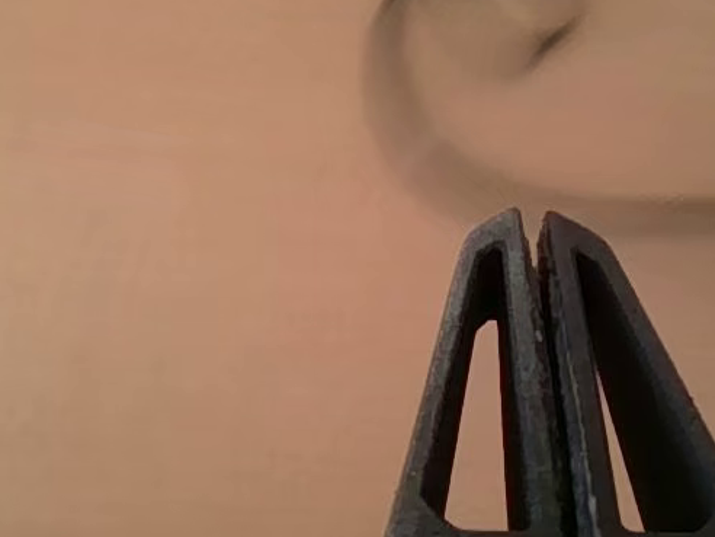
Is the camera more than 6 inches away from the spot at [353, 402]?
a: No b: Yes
b
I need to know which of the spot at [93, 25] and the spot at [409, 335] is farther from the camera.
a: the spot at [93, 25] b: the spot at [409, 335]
a
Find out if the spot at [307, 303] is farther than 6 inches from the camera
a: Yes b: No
a
